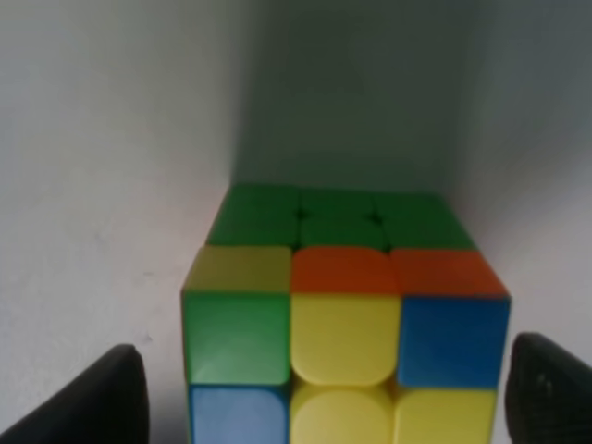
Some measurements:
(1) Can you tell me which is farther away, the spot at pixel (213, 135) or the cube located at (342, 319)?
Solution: The spot at pixel (213, 135).
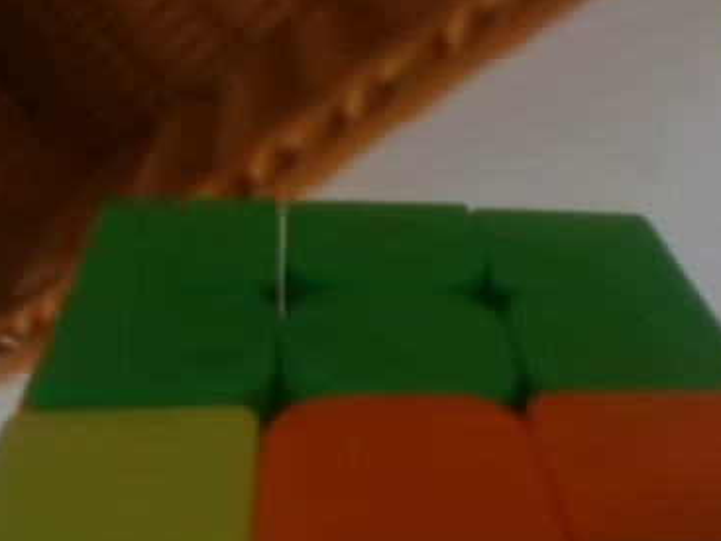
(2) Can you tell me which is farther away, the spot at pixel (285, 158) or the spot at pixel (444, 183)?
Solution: The spot at pixel (444, 183).
